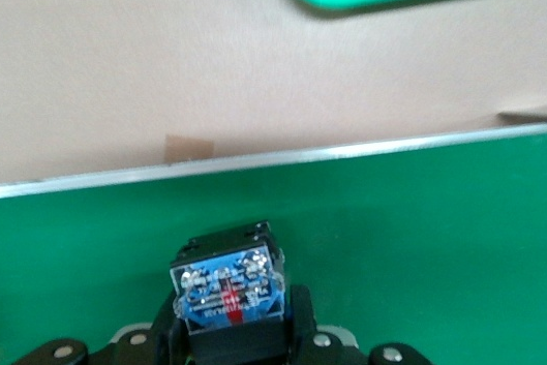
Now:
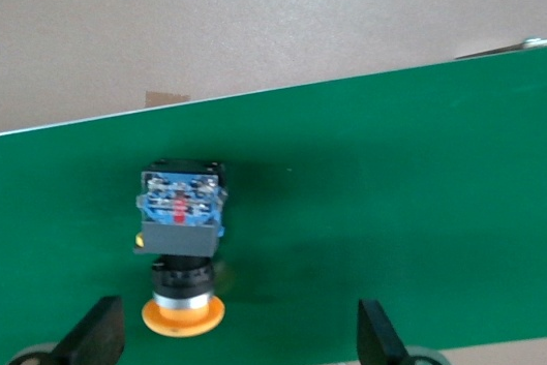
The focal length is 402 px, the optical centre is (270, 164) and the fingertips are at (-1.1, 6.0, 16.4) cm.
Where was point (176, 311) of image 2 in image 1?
out of view
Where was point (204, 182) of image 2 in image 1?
[251, 259]
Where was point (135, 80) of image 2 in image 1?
[155, 122]
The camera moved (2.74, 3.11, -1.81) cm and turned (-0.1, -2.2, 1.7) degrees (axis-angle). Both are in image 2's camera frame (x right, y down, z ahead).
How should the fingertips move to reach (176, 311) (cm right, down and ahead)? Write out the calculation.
In image 1: out of view, so can't triangulate
Estimated depth ≈ 17.7 cm
Right of the camera = (x − centre x) × depth ÷ focal length = (176 − 270) × 17.7 ÷ 402 = -4.1 cm
Down from the camera = (y − centre y) × depth ÷ focal length = (311 − 164) × 17.7 ÷ 402 = 6.5 cm
From the fingertips = (right, down, depth) − fingertips = (-4.1, 6.5, 17.7) − (-1.1, 6.0, 16.4) = (-3.0, 0.5, 1.3) cm
If I closed now, would that point be between the fingertips? maybe
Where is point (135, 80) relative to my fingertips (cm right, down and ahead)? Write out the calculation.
In image 1: (155, 122)
Lens distortion: small
Without the rotation = (155, 122) rotated by (0.1, 2.2, -1.7) degrees = (170, 125)
Disparity in y = 125 − 80 = 45 px
Pixels from centre = 125 − 164 = -39 px
Depth = (focal length × move down − pixels from centre × move ahead) ÷ disparity = (402 × 3.11 − (-39) × (-1.81)) ÷ 45 = (1250.22 − 70.59) ÷ 45 = 1179.63 ÷ 45 = 26.2 cm
Right of the camera = (x − centre x) × depth ÷ focal length = (135 − 270) × 26.2 ÷ 402 = -8.8 cm
Down from the camera = (y − centre y) × depth ÷ focal length = (80 − 164) × 26.2 ÷ 402 = -5.5 cm
From the fingertips = (right, down, depth) − fingertips = (-8.8, -5.5, 26.2) − (-1.1, 6.0, 16.4) = (-7.7, -11.5, 9.8) cm
If I closed now, would that point be between the fingertips? no
